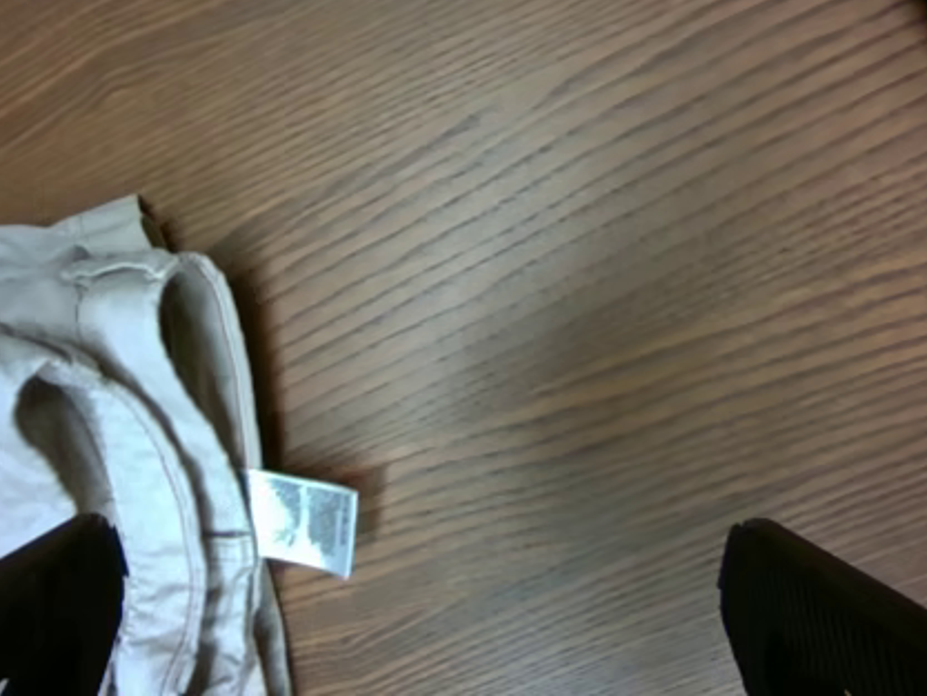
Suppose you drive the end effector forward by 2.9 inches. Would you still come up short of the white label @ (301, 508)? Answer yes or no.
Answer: yes
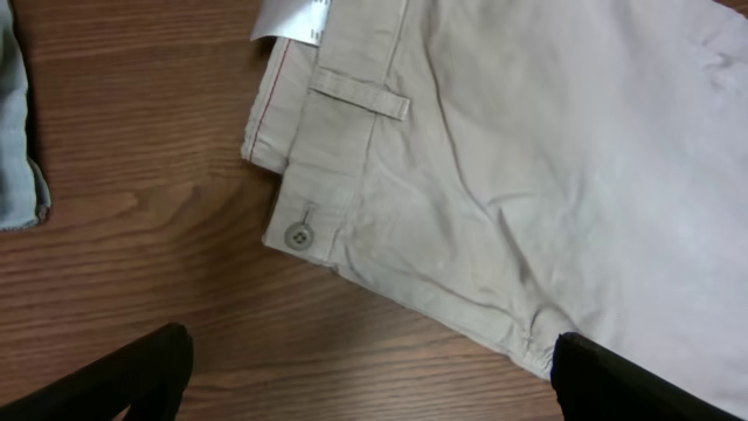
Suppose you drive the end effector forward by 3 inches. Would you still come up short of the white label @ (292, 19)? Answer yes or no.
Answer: yes
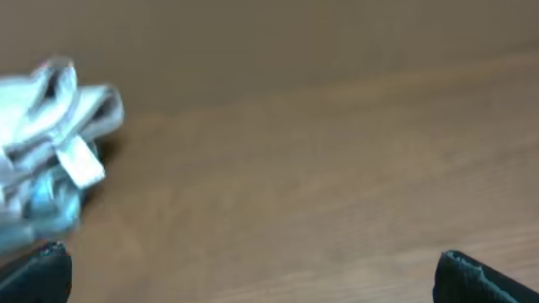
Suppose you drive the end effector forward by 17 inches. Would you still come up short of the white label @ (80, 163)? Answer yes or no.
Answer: no
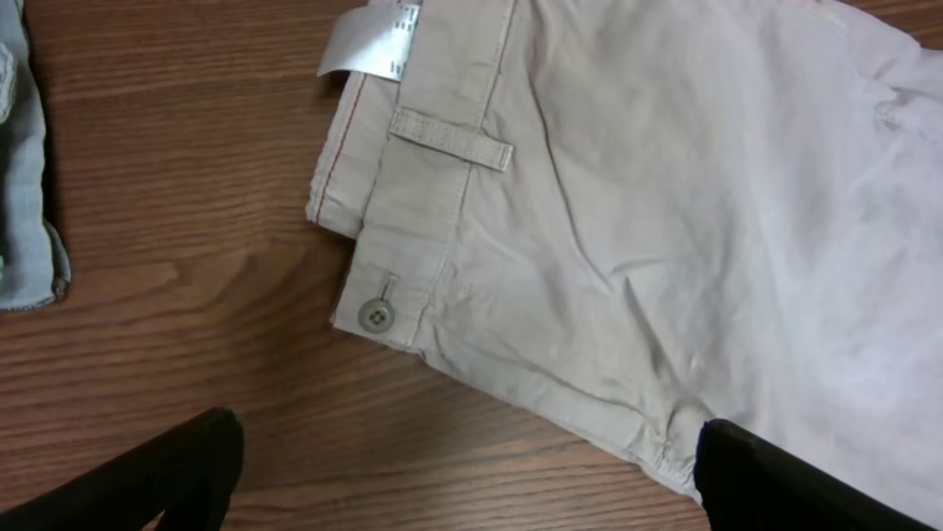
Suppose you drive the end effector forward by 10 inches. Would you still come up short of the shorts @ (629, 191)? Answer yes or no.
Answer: no
